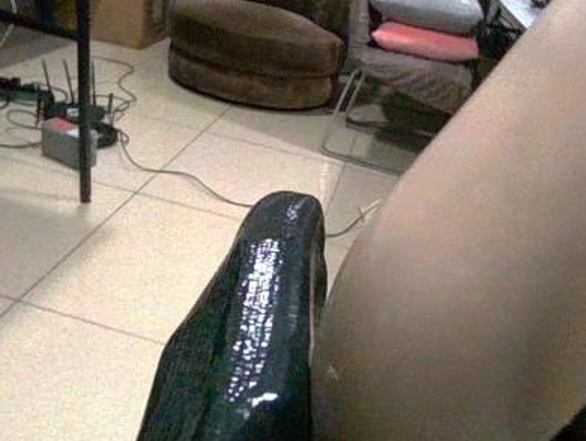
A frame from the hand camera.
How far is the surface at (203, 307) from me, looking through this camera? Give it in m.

0.068m

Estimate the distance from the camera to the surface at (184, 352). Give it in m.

0.063m

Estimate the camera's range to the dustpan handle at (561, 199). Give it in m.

0.052m

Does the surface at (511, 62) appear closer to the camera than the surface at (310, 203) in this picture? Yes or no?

Yes

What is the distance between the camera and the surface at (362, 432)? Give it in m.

0.061m

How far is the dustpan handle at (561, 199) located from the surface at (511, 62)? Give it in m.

0.016m

